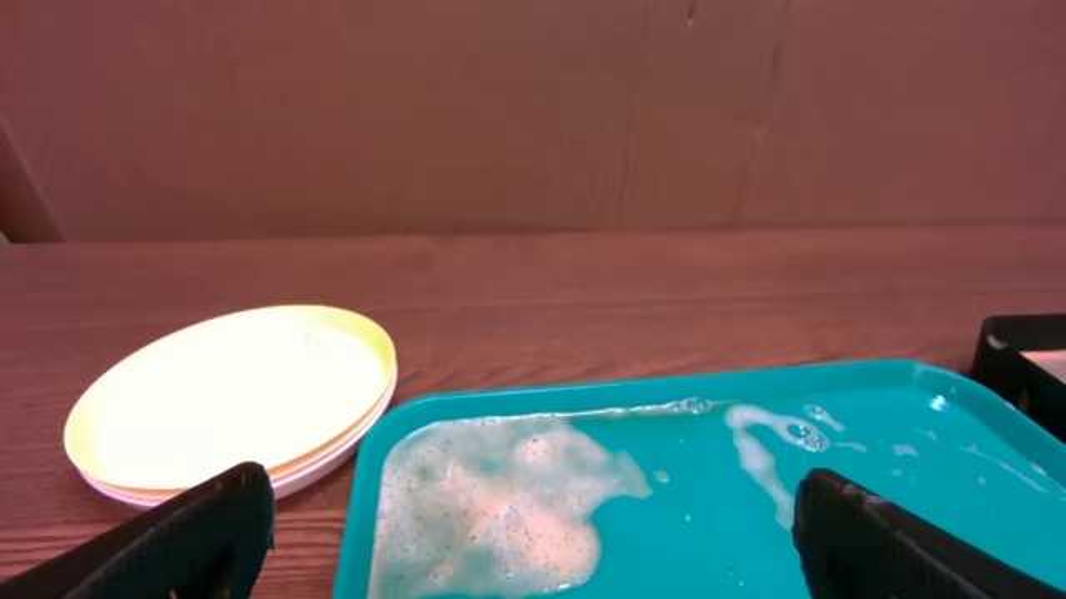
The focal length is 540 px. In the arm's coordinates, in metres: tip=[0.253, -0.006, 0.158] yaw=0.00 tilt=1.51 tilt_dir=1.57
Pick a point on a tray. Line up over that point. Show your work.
Tray: at (933, 435)
Going straight down, the gripper lands: below the picture
Gap right in the picture ~ 0.261 m
Gap up in the picture ~ 0.193 m
Picture right, in the arm's axes = (cos(yaw), sin(yaw)) = (cos(0.00), sin(0.00)) = (1.000, 0.000)
Picture up, in the arm's axes = (-sin(yaw), cos(yaw)) = (0.000, 1.000)
Move = gap right * picture right + gap up * picture up = 0.261 * (1.000, 0.000) + 0.193 * (0.000, 1.000) = (0.261, 0.193) m
New position = tip + move = (0.253, -0.006) + (0.261, 0.193) = (0.514, 0.187) m
Distance to move = sqrt(0.261**2 + 0.193**2) = 0.325 m
Already lined up (within 0.02 m)? 0.325 >= 0.02, so no
